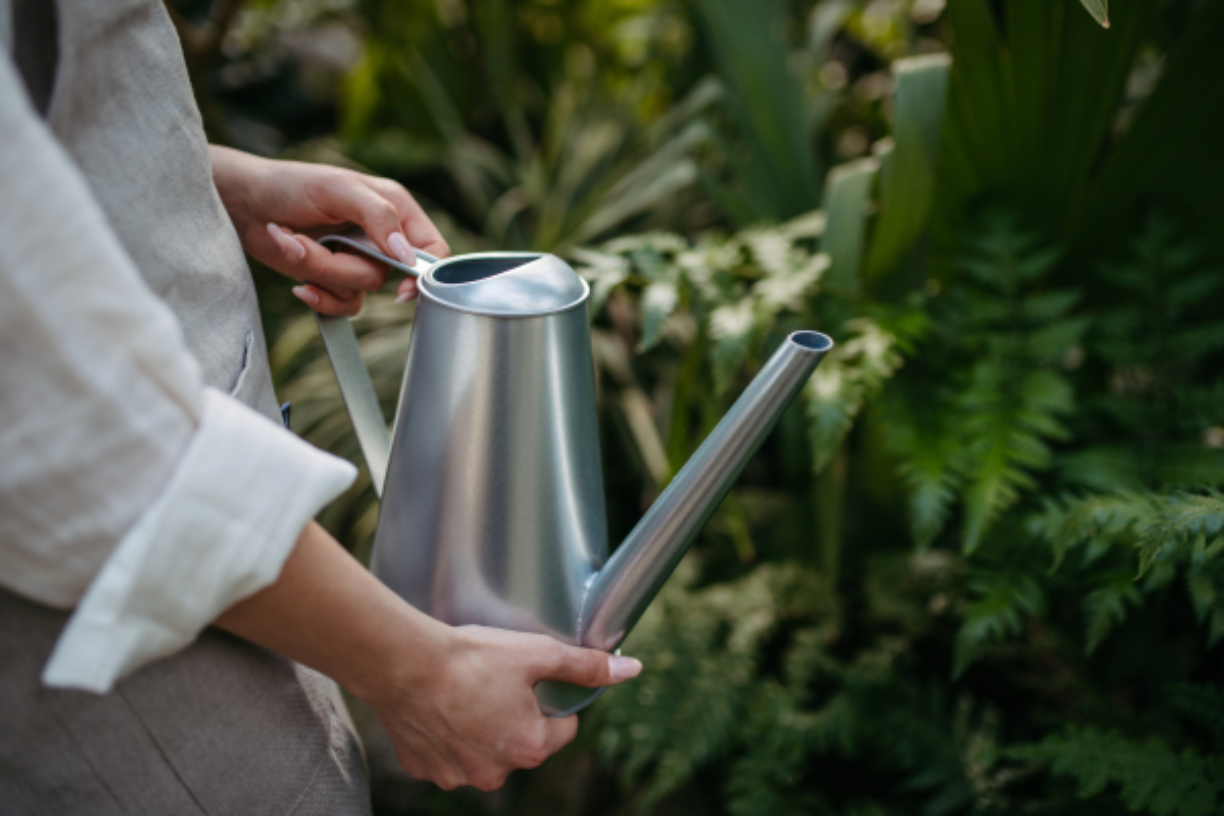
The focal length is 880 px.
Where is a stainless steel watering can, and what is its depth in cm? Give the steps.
Position in the image: (527, 457)
Opposite edges: (331, 237), (649, 600)
Span in the image = sqrt((649 - 331)^2 + (600 - 237)^2) = 483 px
Physical span: about 27.6 cm
Depth = focal length * physical span / span in the image = 880 * 27.6 / 483 = 50.3 cm
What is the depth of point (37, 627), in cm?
40.5
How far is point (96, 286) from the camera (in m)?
0.34
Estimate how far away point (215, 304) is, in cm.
46.4
